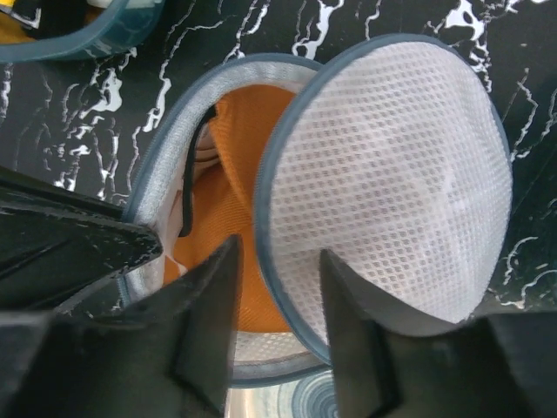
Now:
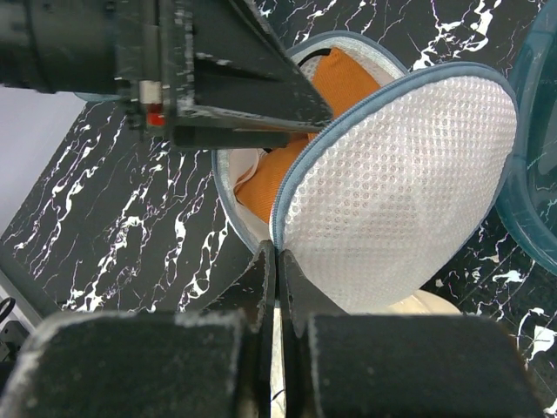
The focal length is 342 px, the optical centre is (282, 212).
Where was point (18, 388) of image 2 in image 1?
on the gripper
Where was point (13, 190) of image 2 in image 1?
out of view
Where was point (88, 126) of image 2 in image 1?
out of view
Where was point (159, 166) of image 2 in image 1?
[84, 148]
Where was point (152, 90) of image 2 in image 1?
out of view
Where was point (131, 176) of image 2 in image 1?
[47, 159]
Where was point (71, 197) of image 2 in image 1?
out of view
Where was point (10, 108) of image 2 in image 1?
out of view
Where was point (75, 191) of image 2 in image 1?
out of view
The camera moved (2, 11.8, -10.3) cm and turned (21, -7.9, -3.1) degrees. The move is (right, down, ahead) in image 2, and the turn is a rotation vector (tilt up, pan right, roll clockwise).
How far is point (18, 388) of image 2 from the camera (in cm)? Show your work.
In image 1: it moves with the camera, so can't triangulate
Depth by eye ≈ 2.9 cm
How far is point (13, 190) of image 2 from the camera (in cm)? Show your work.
In image 1: out of view, so can't triangulate
Depth by eye ≈ 57.8 cm
